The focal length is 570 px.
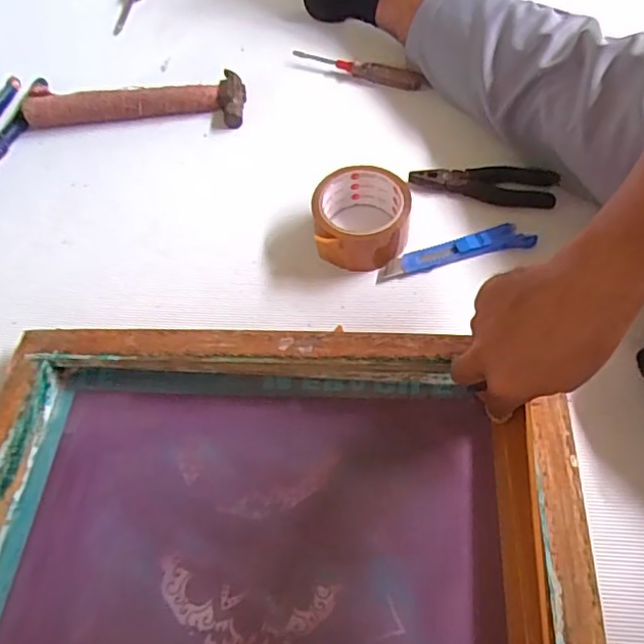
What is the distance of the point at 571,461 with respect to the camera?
1.362 ft

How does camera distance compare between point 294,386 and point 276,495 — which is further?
point 294,386

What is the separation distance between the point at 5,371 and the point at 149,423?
0.132 meters

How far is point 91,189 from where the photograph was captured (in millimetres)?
636

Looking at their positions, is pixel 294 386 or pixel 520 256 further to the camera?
pixel 520 256

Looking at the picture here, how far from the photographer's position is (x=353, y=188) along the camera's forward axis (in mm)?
576

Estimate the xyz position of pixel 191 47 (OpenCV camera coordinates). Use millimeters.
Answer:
(-169, -357, 741)

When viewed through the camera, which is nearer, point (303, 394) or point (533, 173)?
point (303, 394)

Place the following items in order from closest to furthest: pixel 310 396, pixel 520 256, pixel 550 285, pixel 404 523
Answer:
pixel 550 285 < pixel 404 523 < pixel 310 396 < pixel 520 256

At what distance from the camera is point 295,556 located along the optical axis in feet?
1.393

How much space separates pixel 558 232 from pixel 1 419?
0.526 metres

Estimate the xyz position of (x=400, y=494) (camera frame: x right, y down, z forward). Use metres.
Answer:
(0.061, 0.134, 0.442)

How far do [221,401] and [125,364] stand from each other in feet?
0.292

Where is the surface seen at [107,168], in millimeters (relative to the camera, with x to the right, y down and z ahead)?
(-243, -174, 646)

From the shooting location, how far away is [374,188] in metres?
0.573

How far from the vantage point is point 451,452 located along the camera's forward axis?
17.71 inches

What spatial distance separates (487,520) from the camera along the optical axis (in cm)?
43.0

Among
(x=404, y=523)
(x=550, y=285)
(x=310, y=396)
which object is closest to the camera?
(x=550, y=285)

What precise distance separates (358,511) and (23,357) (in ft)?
1.033

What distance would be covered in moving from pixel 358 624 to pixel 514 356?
0.216 m

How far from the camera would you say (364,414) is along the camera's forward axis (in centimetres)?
47.3

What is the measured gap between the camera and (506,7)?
58.7 centimetres

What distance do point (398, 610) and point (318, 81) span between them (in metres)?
0.591
